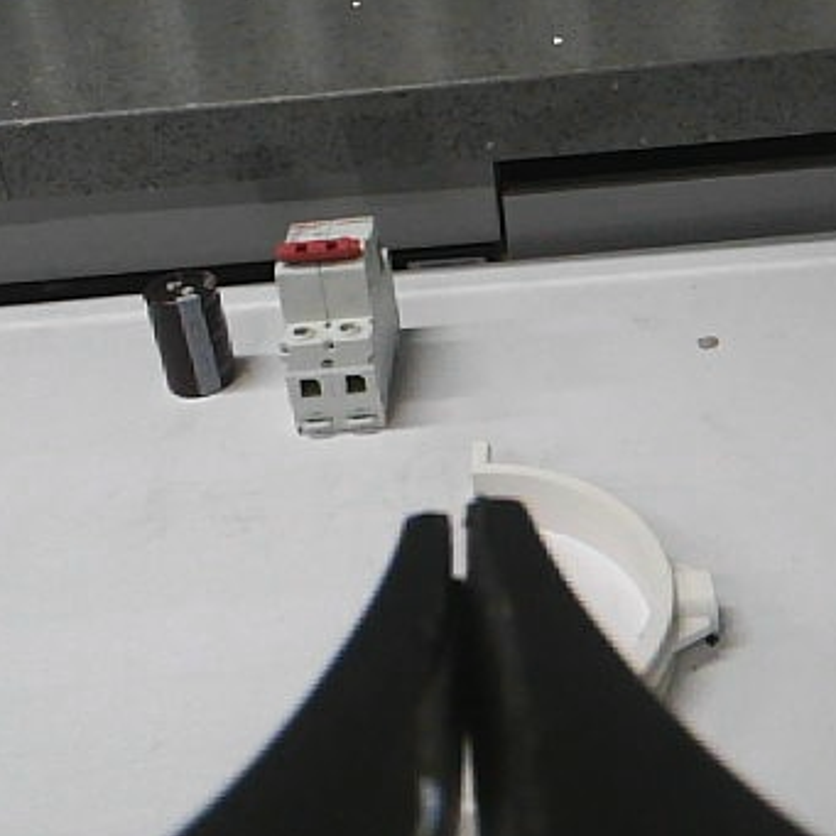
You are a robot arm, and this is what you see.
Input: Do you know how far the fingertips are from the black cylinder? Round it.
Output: Close to 39 cm.
